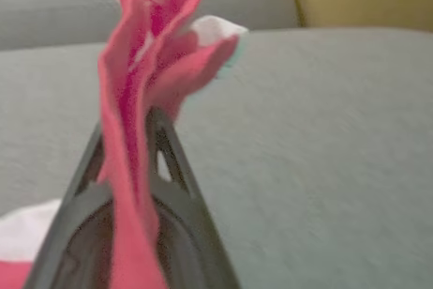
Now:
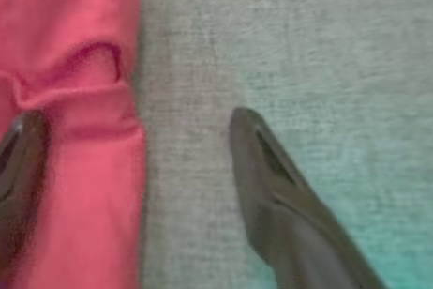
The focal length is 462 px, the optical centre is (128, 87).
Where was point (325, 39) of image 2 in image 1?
out of view
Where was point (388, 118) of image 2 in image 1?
out of view
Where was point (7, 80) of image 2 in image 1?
out of view
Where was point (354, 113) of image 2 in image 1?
out of view
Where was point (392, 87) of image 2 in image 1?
out of view
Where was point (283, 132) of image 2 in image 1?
out of view
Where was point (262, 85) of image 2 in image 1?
out of view
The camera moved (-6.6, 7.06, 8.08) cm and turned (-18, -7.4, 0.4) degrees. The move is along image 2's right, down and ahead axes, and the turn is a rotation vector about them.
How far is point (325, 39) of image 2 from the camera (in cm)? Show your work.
Same point in image 1: out of view, so can't triangulate
Depth by eye ≈ 11.2 cm
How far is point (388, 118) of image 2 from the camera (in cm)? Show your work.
Same point in image 1: out of view, so can't triangulate
Depth by eye ≈ 10.0 cm
